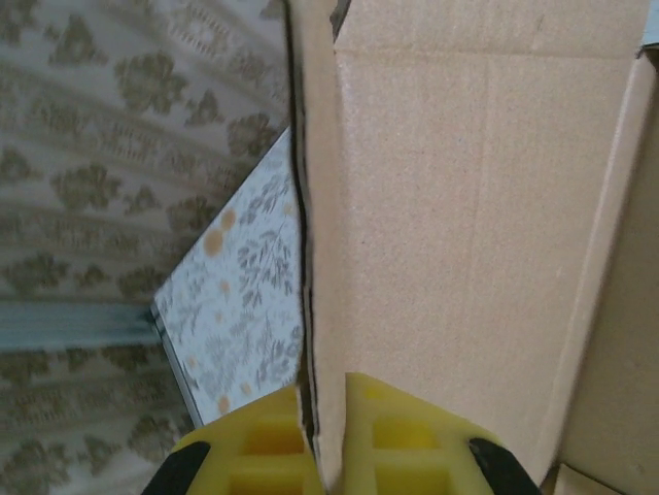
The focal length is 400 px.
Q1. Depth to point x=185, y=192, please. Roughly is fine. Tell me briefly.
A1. About 521 mm.

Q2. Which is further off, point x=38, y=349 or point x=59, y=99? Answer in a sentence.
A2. Point x=38, y=349 is the more distant one.

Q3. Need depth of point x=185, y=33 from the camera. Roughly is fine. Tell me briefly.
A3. Estimated at 378 mm.

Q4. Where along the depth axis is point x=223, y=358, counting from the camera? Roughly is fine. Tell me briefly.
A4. Roughly 511 mm from the viewpoint.

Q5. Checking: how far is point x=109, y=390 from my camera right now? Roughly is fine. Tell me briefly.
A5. Roughly 547 mm from the viewpoint.

